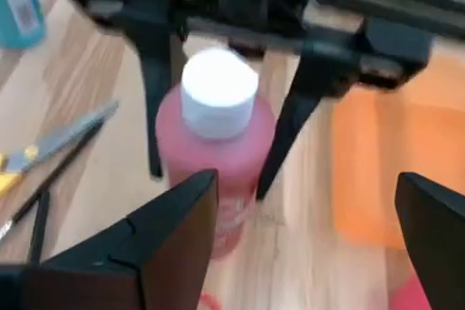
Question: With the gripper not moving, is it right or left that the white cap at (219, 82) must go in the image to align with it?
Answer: right

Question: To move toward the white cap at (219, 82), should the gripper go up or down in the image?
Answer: up

